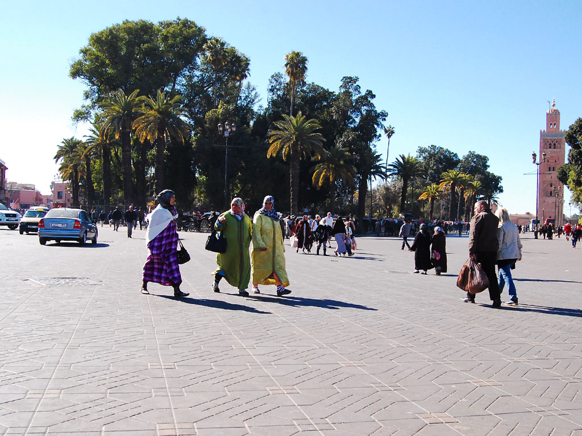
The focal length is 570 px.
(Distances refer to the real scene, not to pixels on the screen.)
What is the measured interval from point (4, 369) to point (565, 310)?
7783mm

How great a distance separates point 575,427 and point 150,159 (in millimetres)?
59983

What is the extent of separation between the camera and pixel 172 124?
4519cm

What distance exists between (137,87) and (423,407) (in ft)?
178

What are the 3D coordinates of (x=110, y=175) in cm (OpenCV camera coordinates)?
(-1869, -439, 5853)

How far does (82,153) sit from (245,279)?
57.4 metres

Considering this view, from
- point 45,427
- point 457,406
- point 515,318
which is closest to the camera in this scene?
point 45,427

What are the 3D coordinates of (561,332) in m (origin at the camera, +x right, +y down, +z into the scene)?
(3.31, 1.40, 6.92)

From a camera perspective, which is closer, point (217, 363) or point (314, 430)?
point (314, 430)

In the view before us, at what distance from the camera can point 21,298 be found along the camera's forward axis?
324 inches

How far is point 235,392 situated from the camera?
13.9ft

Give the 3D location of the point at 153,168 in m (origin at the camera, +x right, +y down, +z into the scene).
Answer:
(-15.28, -5.54, 62.91)

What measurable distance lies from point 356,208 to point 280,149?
101 ft

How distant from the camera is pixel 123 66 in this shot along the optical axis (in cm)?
5369

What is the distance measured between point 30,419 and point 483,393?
321 centimetres

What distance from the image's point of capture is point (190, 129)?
55906mm

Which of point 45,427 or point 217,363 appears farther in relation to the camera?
point 217,363

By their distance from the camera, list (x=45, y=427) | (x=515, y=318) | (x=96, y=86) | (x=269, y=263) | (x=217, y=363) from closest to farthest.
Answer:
1. (x=45, y=427)
2. (x=217, y=363)
3. (x=515, y=318)
4. (x=269, y=263)
5. (x=96, y=86)

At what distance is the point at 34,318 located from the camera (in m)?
6.71

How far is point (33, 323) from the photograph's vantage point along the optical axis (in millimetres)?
6418

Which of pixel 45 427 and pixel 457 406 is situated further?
pixel 457 406

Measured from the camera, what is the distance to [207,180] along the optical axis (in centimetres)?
5509

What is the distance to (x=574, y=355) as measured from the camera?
5.69 m
